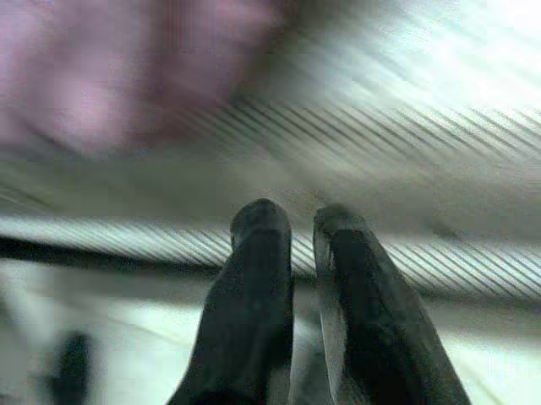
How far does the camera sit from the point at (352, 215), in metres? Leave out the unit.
0.096
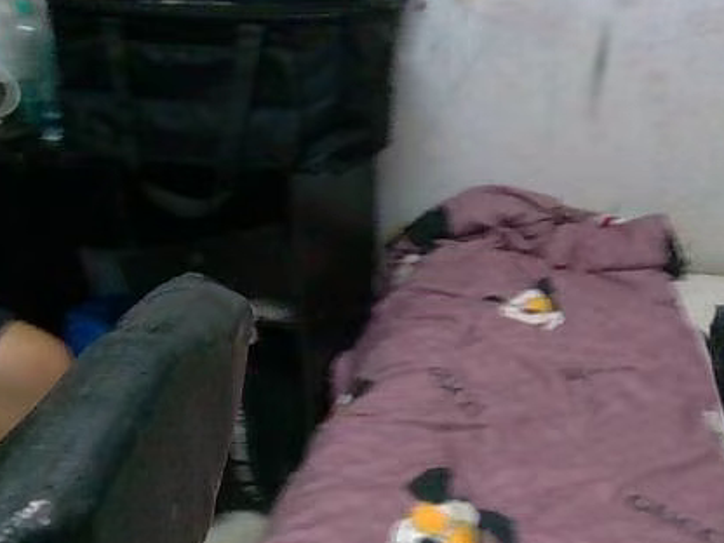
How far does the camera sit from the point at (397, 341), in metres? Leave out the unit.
0.966
